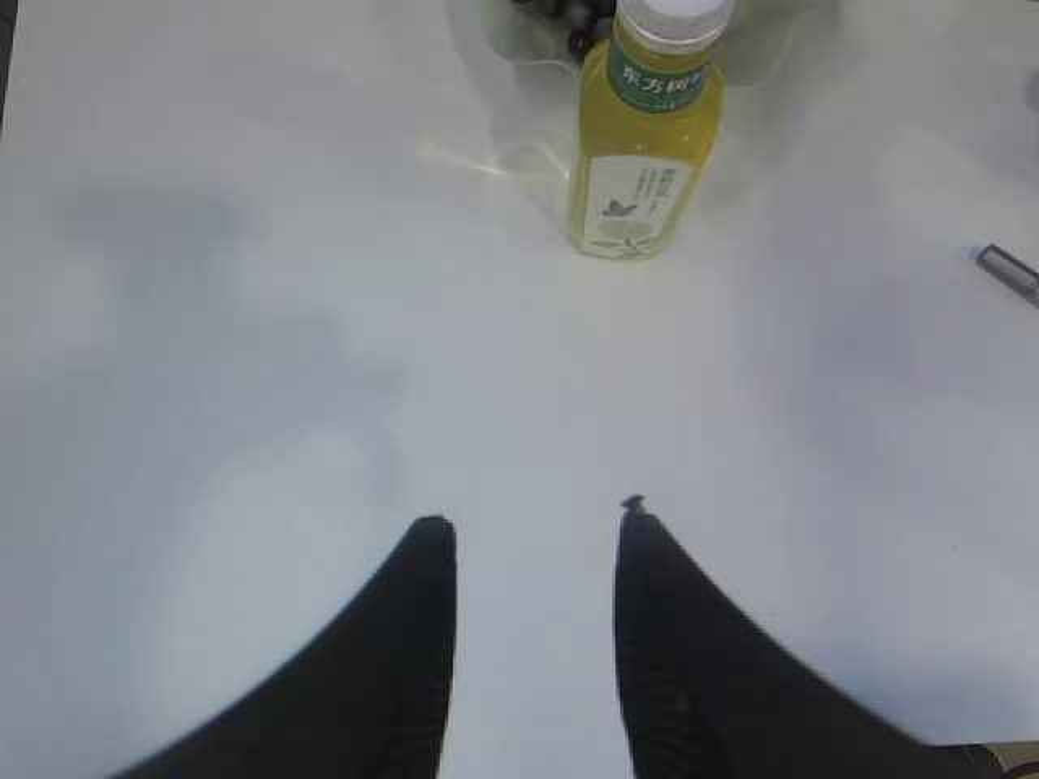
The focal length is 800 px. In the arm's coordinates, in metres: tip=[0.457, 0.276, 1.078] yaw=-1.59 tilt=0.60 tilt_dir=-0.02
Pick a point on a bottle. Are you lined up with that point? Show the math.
Bottle: at (651, 81)
Where the gripper would land, going straight down: (526, 556)
Gap right in the picture ≈ 0.047 m
Gap up in the picture ≈ 0.177 m
Picture right, in the arm's axes = (cos(yaw), sin(yaw)) = (cos(-1.59), sin(-1.59)) = (-0.019, -1.000)
Picture up, in the arm's axes = (-sin(yaw), cos(yaw)) = (1.000, -0.019)
Move = gap right × picture right + gap up × picture up = 0.047 × (-0.019, -1.000) + 0.177 × (1.000, -0.019) = (0.176, -0.050) m
Target = tip + move = (0.457, 0.276) + (0.176, -0.050) = (0.633, 0.226) m
Length of the move = √(0.176² + (-0.050)²) = 0.183 m
Lined up (within 0.02 m)? 0.183 ≥ 0.02, so no
